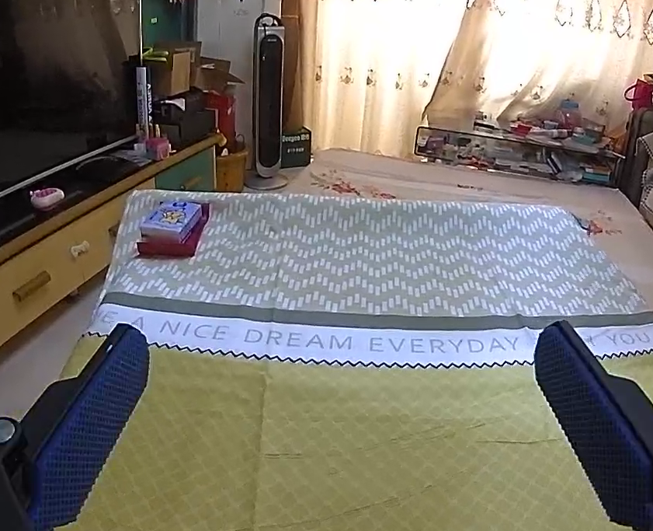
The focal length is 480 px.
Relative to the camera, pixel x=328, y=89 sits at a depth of 10 ft.
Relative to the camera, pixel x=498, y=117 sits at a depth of 9 ft.
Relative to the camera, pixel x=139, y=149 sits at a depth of 6 ft.
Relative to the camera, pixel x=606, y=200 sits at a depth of 7 ft.
